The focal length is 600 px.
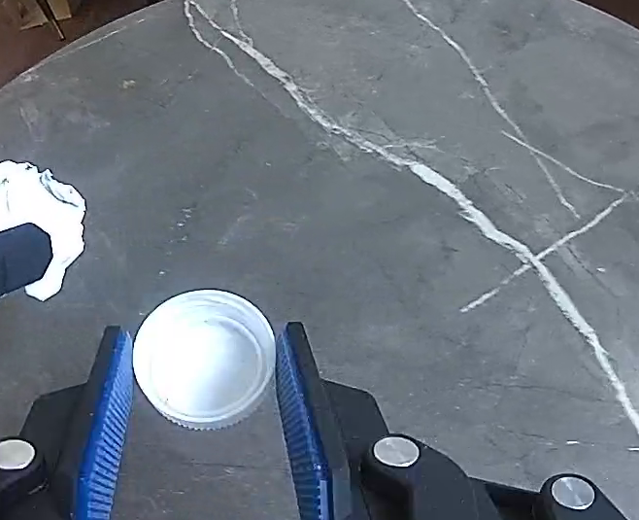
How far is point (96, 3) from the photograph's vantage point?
4.780 ft

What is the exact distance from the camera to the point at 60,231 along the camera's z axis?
0.183 m

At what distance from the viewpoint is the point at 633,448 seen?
16.3 cm

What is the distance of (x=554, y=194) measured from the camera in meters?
0.224

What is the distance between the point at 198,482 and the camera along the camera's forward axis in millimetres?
179

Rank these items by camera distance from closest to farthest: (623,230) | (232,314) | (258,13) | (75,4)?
1. (232,314)
2. (623,230)
3. (258,13)
4. (75,4)

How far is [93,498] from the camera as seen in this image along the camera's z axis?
0.080 metres

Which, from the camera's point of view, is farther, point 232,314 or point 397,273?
point 397,273

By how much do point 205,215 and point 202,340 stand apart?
127 mm

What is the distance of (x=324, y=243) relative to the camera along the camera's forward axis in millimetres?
228

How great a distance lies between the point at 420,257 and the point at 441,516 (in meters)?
0.151

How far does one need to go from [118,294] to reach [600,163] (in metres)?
0.205

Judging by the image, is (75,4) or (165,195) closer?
(165,195)

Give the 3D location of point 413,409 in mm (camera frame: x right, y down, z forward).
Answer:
(31, 47, 185)

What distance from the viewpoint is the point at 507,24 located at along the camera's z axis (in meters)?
0.290

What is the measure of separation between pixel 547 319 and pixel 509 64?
138 millimetres

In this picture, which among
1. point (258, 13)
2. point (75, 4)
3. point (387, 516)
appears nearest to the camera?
point (387, 516)

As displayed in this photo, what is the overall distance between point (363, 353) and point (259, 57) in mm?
179

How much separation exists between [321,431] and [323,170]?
0.170 meters

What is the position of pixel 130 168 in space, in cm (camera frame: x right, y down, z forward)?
(-8.8, -4.2, 26.8)

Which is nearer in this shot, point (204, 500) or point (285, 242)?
point (204, 500)

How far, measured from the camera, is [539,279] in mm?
204

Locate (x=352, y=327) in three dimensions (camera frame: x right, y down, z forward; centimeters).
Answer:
(1.2, 2.3, 20.6)
